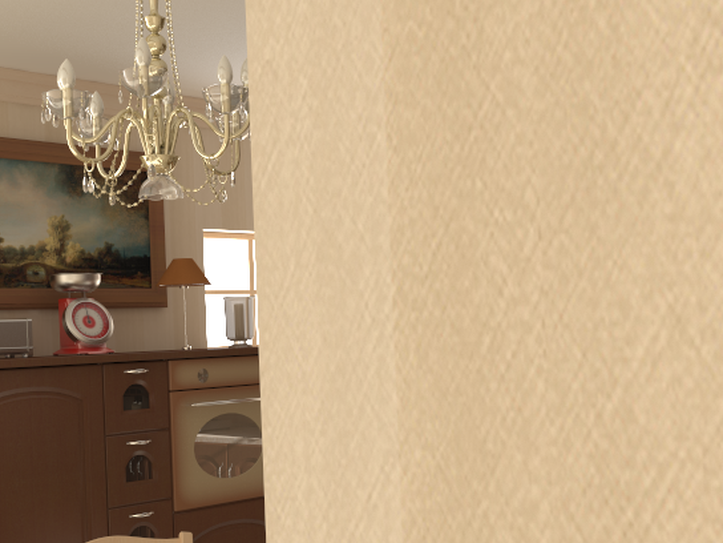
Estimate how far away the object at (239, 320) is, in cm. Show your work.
Edges: (239, 295), (239, 346)
Real span ≈ 21.8 cm
Span in the image = 346 - 295 = 51 px
Focal length ≈ 1180 px
Depth = focal length × real span / span in the image = 1180 × 21.8 / 51 = 504.4 cm
